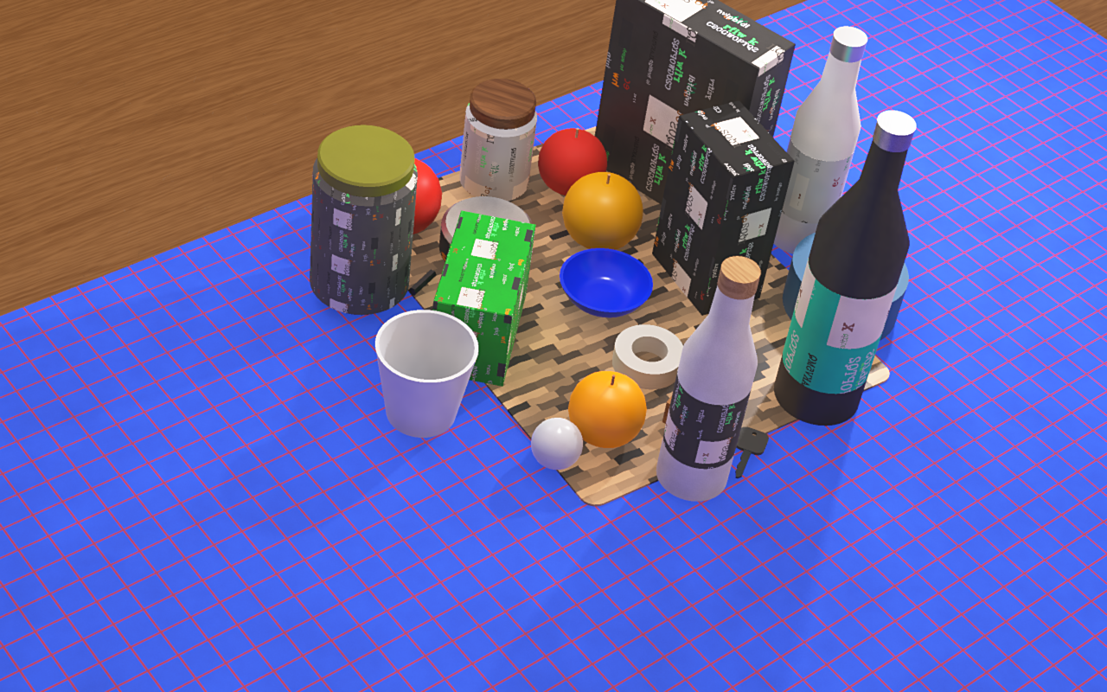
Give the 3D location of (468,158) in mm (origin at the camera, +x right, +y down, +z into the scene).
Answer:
(-80, -175, 1801)

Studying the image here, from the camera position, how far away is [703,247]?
1710mm

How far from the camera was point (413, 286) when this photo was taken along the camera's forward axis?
1.721m

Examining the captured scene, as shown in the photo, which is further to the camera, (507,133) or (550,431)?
(507,133)

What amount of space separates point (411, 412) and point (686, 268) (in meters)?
0.317

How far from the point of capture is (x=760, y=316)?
5.759 feet

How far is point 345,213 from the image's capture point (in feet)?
5.285

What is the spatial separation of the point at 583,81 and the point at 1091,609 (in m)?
2.052

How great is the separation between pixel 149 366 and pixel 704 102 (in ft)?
1.795

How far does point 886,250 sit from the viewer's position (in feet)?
5.028

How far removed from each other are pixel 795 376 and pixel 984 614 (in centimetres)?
25.6

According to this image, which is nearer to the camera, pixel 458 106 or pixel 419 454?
pixel 419 454

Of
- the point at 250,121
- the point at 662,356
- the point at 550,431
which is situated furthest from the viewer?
the point at 250,121

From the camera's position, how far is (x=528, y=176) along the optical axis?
6.002ft

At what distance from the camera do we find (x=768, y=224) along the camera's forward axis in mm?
1702

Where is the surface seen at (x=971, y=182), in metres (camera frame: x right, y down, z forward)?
(0.420, -0.165, 1.936)

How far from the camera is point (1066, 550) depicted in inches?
62.81
